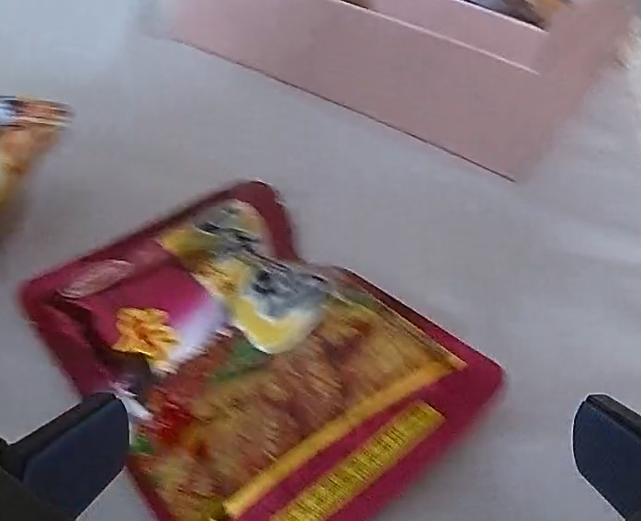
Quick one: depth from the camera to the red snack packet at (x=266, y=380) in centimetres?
18.0 cm
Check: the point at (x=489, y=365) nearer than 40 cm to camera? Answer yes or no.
yes
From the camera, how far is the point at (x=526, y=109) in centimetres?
25.5 cm
